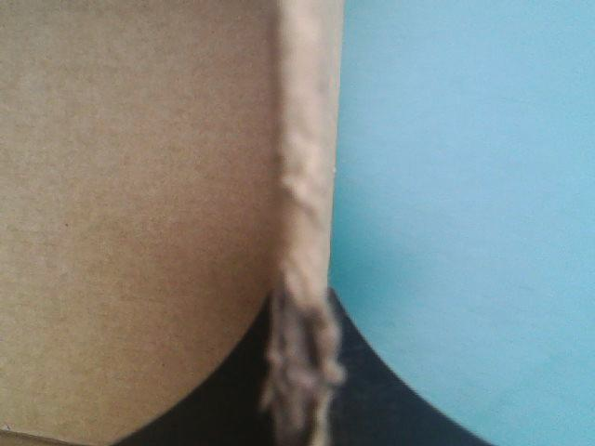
The distance between the camera and the point at 335,124 comes out to 20.9 cm.
Taking depth into account, the point at 496,312 and the point at 335,124 are 11.3 cm apart.
Relative to the camera, the point at 496,312 sits at a depth of 21.1 cm.
Of the point at 363,30 and the point at 202,38, the one with the larger depth is the point at 363,30.
The direct distance between the point at 523,47 and the point at 466,110 works out to 3.7 cm.
Measured from the camera, the point at 523,47 is 20.7 cm away.
Measured from the camera, the point at 466,110 is 20.9 cm away.
